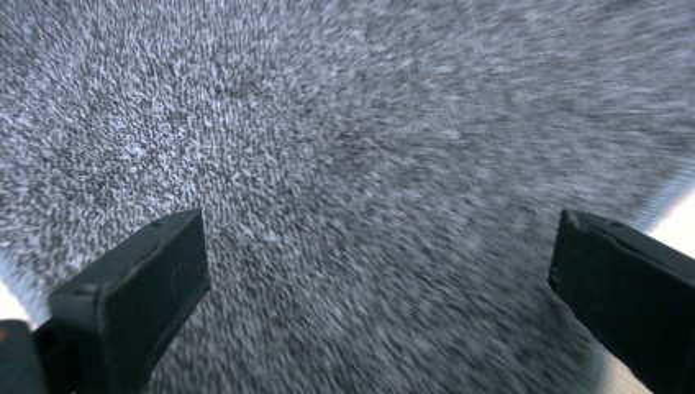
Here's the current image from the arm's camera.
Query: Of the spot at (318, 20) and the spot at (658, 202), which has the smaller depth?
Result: spot at (658, 202)
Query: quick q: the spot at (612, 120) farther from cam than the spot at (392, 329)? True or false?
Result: True.
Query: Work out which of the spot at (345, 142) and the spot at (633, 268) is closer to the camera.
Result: spot at (633, 268)
